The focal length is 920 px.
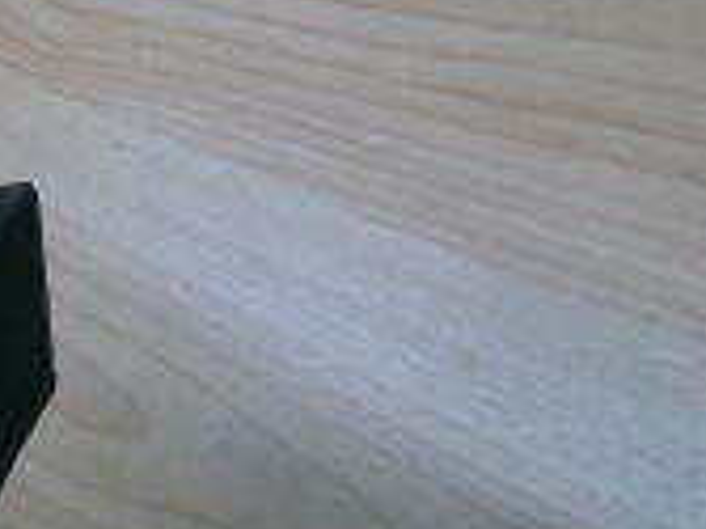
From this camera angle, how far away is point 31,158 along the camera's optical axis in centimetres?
16.0

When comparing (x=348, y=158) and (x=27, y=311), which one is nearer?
(x=27, y=311)

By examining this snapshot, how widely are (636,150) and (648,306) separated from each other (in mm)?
31

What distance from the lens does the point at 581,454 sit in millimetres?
134

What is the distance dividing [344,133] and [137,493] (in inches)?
2.78

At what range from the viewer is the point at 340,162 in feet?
0.525

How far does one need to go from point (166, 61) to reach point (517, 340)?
0.275ft

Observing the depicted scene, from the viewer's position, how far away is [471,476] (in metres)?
0.133

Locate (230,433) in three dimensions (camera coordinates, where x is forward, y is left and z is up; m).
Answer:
(0.135, 0.018, -0.024)

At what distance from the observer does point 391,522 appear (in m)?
0.129

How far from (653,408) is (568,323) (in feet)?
0.057

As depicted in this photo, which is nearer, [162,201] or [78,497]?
[78,497]

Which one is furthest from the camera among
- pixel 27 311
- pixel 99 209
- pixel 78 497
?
pixel 99 209

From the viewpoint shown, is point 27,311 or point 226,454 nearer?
point 27,311

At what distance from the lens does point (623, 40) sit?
0.176 metres

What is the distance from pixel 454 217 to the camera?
6.08 inches

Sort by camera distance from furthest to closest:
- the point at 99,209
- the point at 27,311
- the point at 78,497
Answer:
the point at 99,209, the point at 78,497, the point at 27,311

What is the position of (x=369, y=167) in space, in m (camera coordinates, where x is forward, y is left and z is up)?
(0.160, -0.003, 0.017)

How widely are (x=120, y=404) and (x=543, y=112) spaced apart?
0.089 meters

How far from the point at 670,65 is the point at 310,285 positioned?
82 mm

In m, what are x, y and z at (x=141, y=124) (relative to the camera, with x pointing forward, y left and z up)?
(0.164, 0.038, 0.025)

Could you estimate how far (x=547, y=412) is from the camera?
0.137m

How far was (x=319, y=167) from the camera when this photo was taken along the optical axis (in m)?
0.160
